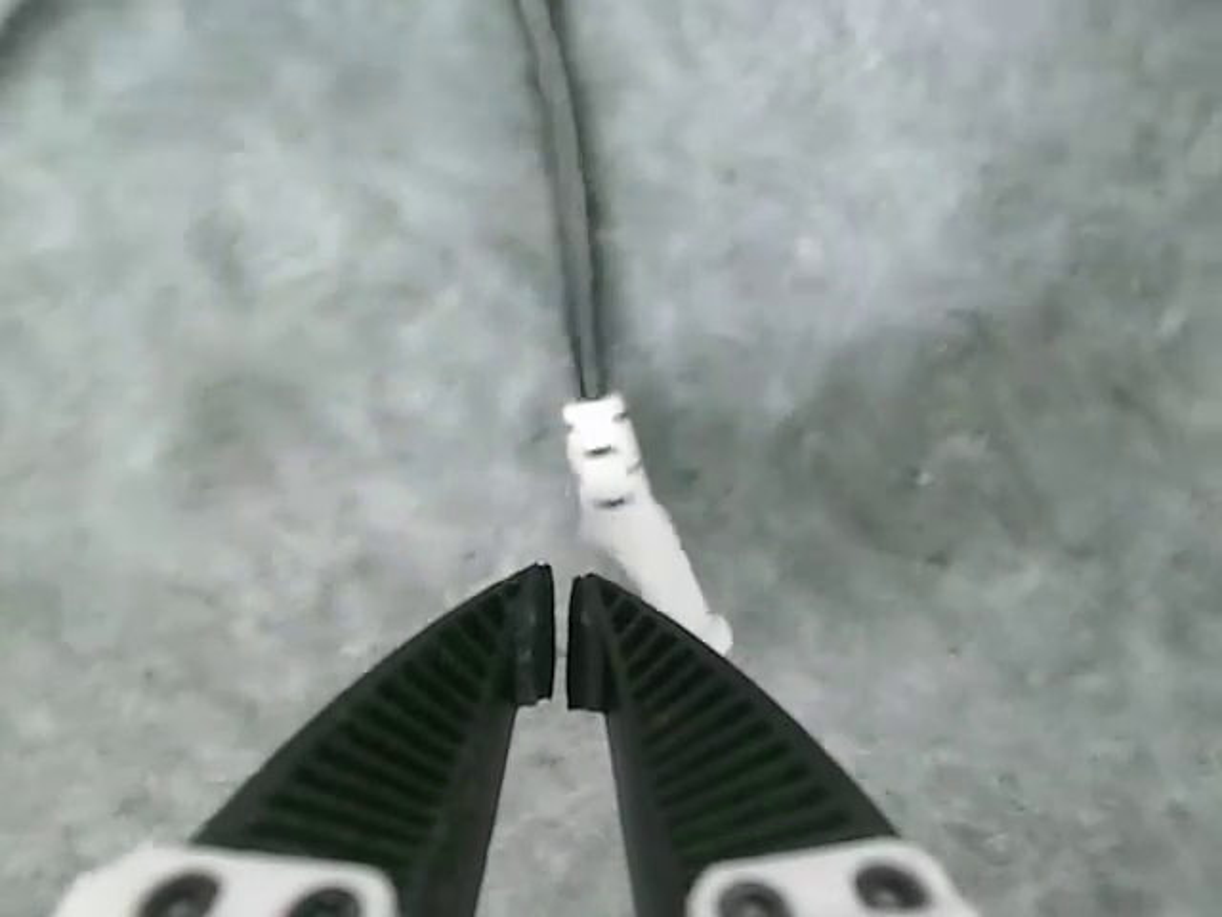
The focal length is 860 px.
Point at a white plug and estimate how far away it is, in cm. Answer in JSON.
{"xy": [625, 524], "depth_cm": 13.0}
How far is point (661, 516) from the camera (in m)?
0.132
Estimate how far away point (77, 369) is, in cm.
12.4
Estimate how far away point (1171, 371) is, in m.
0.123
